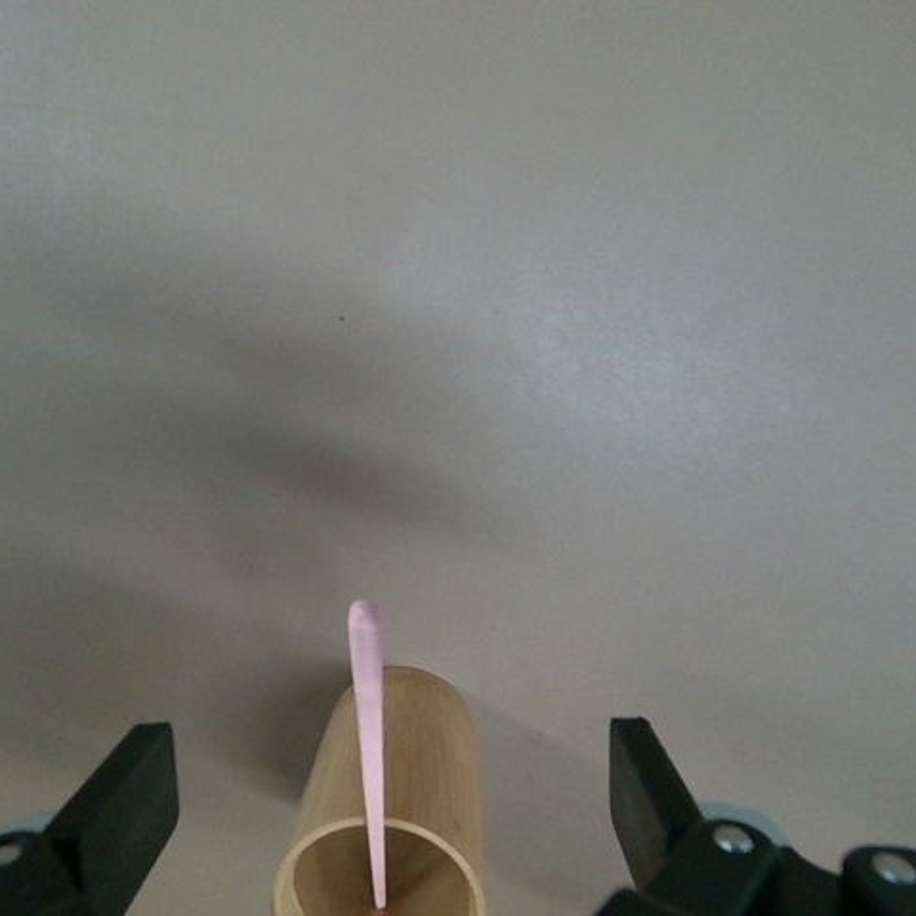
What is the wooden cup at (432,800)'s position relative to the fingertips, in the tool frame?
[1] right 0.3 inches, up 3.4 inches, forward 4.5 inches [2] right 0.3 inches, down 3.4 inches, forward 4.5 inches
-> [2] right 0.3 inches, down 3.4 inches, forward 4.5 inches
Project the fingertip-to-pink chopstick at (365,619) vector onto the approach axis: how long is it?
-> 1.0 inches.
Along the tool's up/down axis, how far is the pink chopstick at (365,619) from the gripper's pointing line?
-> Up 0.7 inches.
